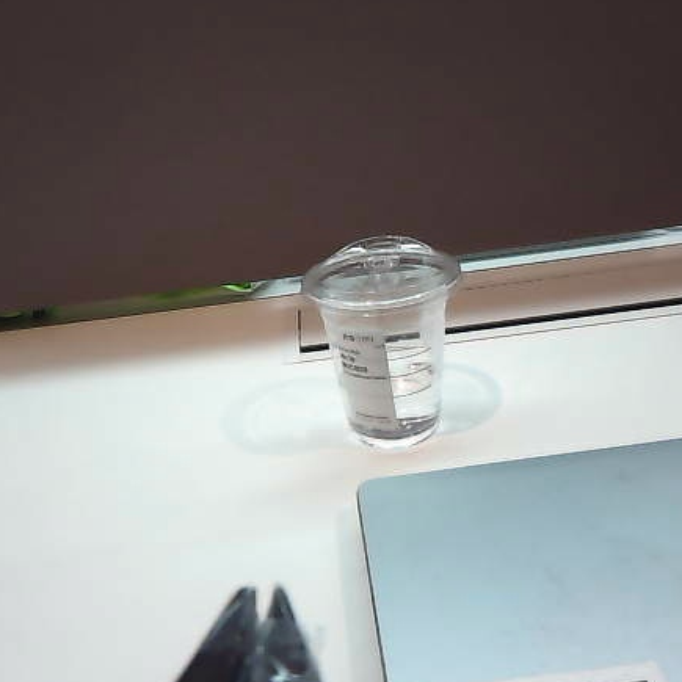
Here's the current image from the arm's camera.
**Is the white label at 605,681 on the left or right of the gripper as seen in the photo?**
Right.

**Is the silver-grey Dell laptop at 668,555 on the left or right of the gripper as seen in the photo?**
Right.

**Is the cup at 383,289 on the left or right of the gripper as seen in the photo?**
Right.

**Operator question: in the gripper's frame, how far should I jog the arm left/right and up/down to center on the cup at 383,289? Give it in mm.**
Right 35 mm, down 91 mm.

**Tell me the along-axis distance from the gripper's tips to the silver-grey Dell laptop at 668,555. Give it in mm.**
156 mm.

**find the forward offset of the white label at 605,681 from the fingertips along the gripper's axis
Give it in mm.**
98 mm.

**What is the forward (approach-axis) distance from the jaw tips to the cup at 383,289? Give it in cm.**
29.1 cm.

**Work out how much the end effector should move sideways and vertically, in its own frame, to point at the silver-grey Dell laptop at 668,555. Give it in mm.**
Right 150 mm, down 151 mm.

